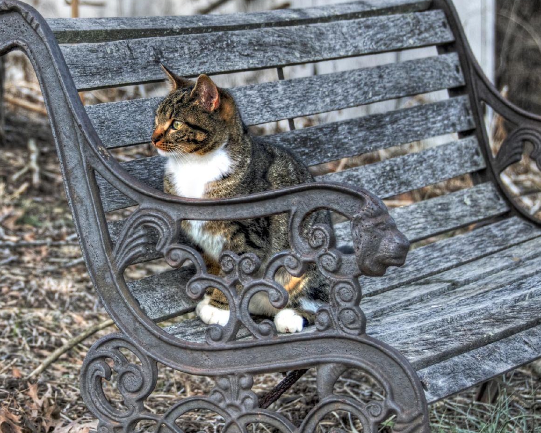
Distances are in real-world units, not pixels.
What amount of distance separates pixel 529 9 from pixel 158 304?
6.41 meters

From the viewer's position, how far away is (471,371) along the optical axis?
189cm

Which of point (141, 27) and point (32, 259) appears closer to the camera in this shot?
point (141, 27)

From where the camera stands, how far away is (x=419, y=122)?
3271 millimetres

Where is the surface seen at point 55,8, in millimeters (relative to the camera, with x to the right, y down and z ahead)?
(-2214, -2144, 7768)

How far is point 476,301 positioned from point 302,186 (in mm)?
845

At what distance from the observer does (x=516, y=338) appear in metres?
2.06

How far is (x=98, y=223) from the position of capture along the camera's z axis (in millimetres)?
2028

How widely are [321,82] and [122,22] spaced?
873 millimetres

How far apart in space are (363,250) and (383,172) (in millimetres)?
1443

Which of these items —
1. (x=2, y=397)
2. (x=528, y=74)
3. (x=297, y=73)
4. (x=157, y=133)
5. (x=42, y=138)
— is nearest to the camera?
(x=157, y=133)

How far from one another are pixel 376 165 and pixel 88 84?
129cm

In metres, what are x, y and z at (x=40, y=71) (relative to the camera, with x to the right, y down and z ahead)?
(-0.62, -0.39, 2.03)

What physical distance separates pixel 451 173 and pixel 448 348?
159 cm

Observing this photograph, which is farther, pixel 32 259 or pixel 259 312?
pixel 32 259

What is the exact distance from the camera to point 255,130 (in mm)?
5483

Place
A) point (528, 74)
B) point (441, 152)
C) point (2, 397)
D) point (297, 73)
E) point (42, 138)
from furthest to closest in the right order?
point (528, 74) → point (297, 73) → point (42, 138) → point (441, 152) → point (2, 397)

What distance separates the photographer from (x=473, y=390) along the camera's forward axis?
3.23m

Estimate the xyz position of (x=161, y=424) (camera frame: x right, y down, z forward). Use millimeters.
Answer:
(-283, 538, 1965)

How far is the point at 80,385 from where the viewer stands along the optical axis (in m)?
2.04

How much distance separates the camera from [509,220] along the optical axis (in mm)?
3362

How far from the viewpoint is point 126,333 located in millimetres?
1995

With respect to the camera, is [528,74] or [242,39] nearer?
[242,39]
